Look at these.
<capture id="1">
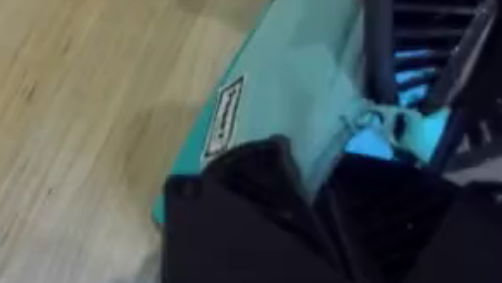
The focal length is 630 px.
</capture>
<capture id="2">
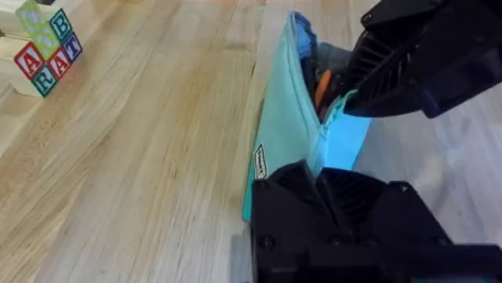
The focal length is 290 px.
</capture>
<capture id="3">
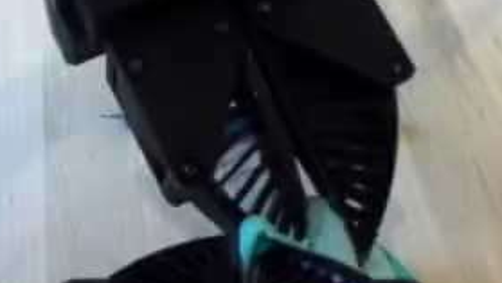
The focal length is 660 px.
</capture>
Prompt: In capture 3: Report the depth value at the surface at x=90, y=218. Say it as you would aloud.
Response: Thirty-two centimetres.

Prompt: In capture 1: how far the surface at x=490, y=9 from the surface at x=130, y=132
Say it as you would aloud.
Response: Sixteen centimetres.

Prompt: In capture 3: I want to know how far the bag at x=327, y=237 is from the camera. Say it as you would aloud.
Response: Twenty-one centimetres.

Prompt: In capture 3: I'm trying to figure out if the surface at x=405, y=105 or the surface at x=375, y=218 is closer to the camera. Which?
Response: The surface at x=375, y=218.

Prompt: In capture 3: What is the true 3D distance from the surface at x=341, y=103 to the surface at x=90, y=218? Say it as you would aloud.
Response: Sixteen centimetres.

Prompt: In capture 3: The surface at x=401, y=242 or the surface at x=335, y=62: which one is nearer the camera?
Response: The surface at x=335, y=62.

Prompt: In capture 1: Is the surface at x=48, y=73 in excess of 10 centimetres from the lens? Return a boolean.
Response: True

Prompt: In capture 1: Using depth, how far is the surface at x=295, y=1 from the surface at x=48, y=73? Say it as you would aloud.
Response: Thirteen centimetres.

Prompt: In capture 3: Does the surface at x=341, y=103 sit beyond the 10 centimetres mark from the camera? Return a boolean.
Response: True

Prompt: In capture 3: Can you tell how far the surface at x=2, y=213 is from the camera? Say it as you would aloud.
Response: Thirty-two centimetres.

